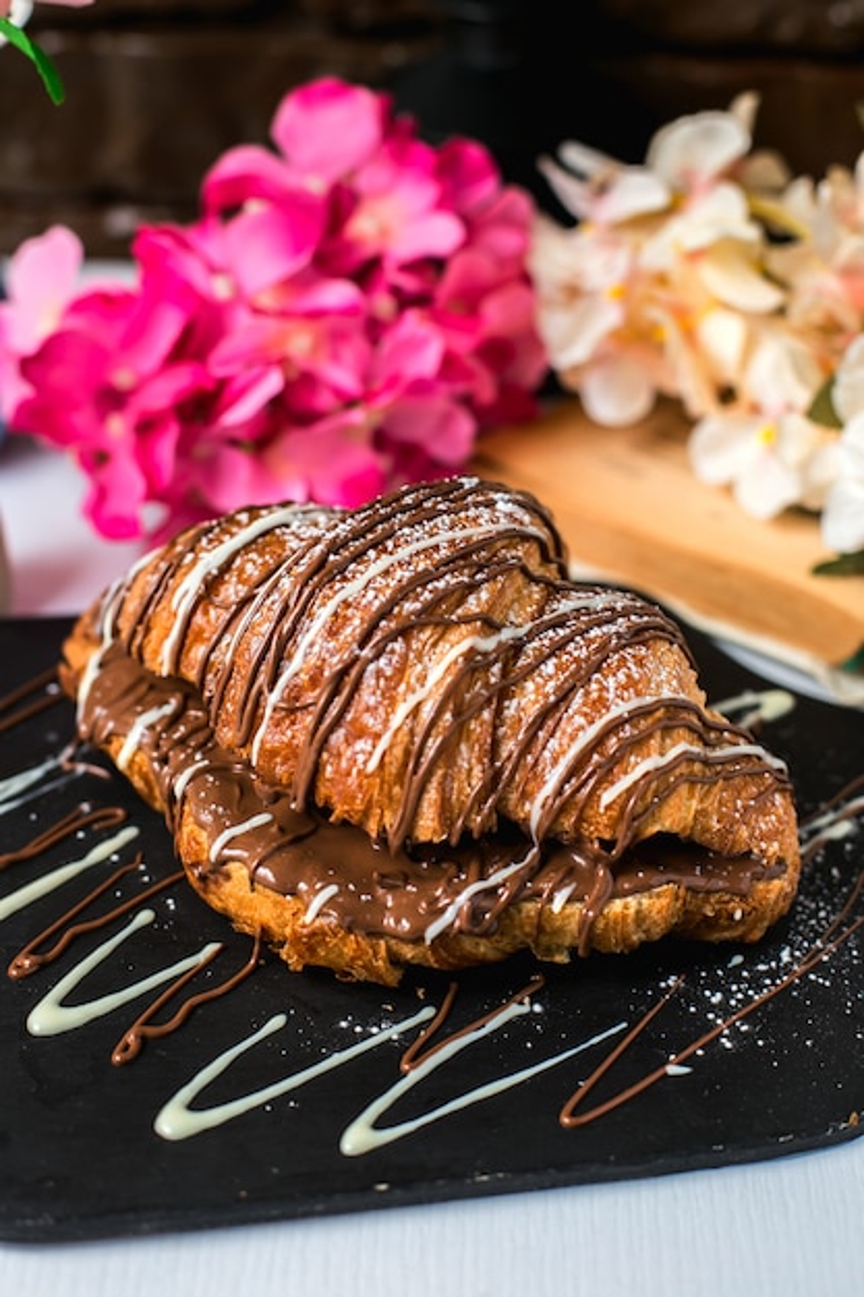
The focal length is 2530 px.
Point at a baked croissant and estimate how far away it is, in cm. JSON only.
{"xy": [429, 740], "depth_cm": 52.5}
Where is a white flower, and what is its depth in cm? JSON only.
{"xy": [761, 458], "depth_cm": 70.2}
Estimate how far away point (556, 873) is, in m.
0.533
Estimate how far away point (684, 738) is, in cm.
54.0
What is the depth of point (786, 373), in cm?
68.5
